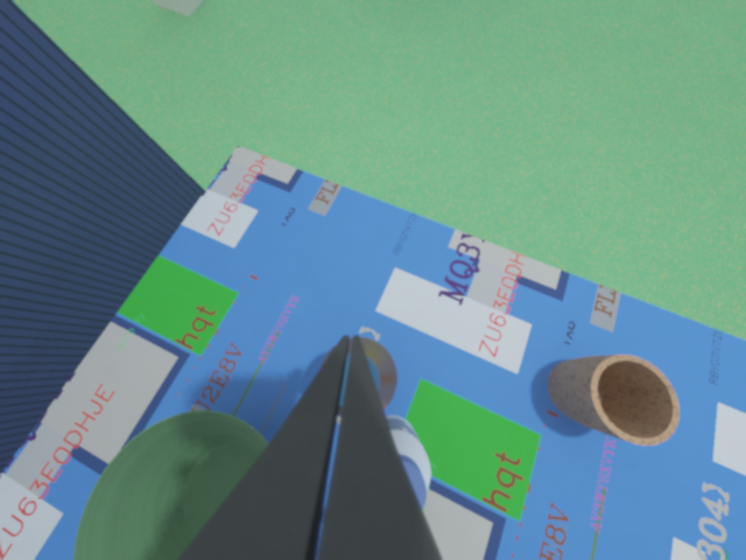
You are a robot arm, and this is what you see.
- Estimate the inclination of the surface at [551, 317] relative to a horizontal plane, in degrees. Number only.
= 0
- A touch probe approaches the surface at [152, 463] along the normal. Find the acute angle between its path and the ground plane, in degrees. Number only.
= 33
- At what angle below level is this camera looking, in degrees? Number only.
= 73
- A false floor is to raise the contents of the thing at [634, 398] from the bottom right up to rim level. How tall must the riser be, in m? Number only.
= 0.057
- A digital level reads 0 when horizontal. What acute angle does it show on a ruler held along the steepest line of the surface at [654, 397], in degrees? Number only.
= 89
